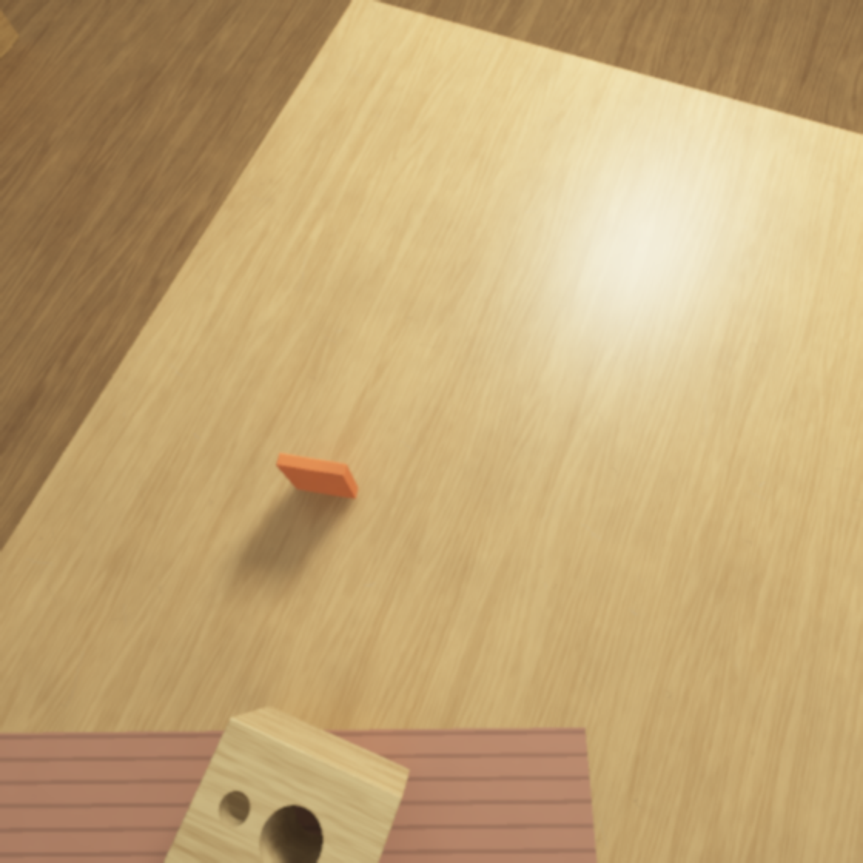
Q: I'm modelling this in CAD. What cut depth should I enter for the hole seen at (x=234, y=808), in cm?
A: 1.3 centimetres.
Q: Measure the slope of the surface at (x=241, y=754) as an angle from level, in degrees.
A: 0°.
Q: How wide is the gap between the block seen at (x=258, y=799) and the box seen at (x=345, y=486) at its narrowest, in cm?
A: 13.1 centimetres.
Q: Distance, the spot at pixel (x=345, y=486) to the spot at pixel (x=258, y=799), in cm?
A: 16.7 centimetres.
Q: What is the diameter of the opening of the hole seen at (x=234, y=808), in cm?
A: 1.5 centimetres.
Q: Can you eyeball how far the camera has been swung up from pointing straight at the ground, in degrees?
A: 20°.
